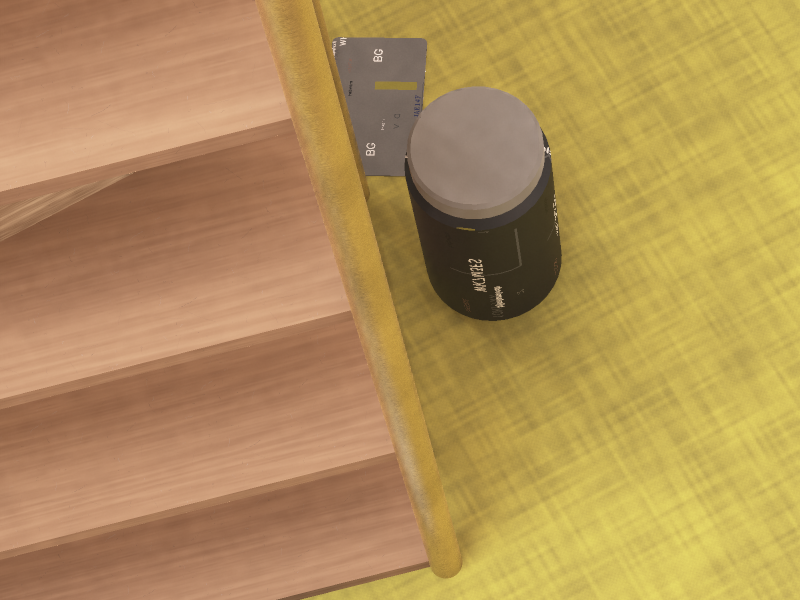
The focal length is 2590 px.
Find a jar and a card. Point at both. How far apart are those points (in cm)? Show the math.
Jar: at (484, 203), depth: about 125.6 cm
Card: at (382, 96), depth: about 144.6 cm
Gap in the image plane: about 8.4 cm
Depth gap = 144.6 - 125.6 = 19.0 cm
Total distance = sqrt(gap in the image plane^2 + depth gap^2) = sqrt(8.4^2 + 19.0^2) = 20.8 cm
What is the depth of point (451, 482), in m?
1.354
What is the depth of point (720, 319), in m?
1.374
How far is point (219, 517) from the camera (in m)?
1.349
